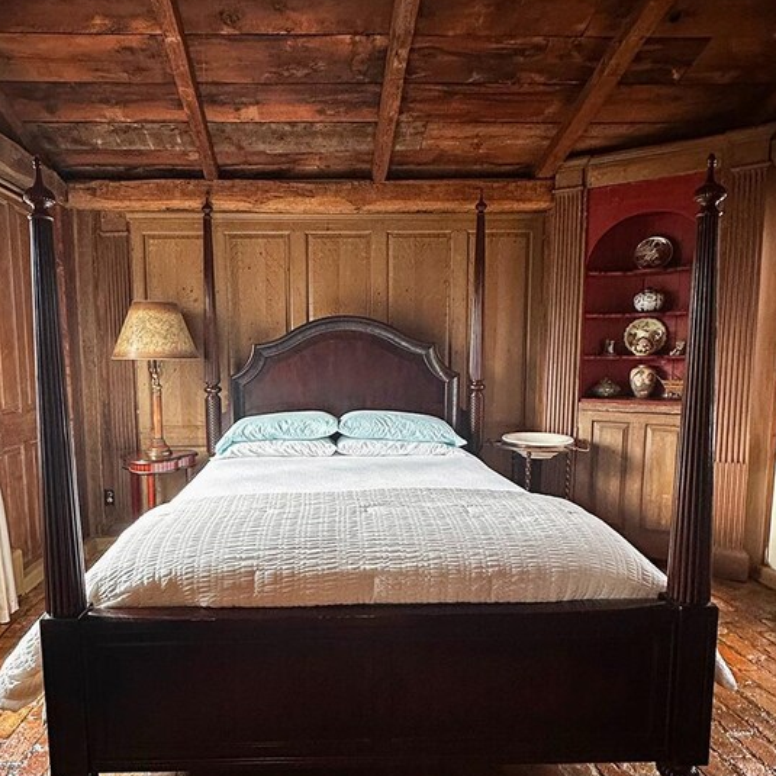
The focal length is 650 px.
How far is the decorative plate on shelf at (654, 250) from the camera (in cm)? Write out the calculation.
Edge pixels: (633, 252), (674, 252)
Physical span ~ 26.5 cm
Span in the image = 674 - 633 = 41 px
Depth = focal length * physical span / span in the image = 650 * 26.5 / 41 = 420.1 cm
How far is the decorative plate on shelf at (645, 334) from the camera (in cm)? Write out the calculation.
Edge pixels: (623, 337), (667, 337)
Physical span ~ 28.3 cm
Span in the image = 667 - 623 = 44 px
Depth = focal length * physical span / span in the image = 650 * 28.3 / 44 = 418.1 cm
